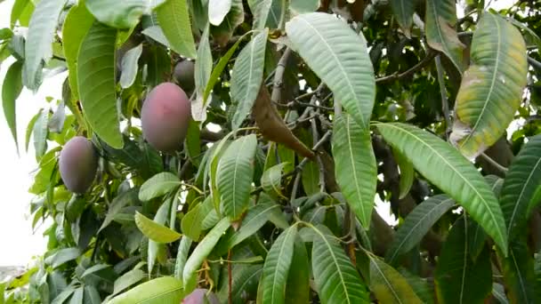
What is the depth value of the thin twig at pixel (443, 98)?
Around 1.68 metres
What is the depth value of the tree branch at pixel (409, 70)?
Around 1.73 metres
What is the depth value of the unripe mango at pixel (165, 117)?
Around 1.55 metres
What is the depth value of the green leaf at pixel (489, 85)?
Around 1.22 metres
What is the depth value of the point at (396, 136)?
Around 1.27 metres
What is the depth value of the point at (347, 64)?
Around 1.13 metres
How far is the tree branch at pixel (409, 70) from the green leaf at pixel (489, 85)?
Around 0.51 metres
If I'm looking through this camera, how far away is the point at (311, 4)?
Around 1.26 metres
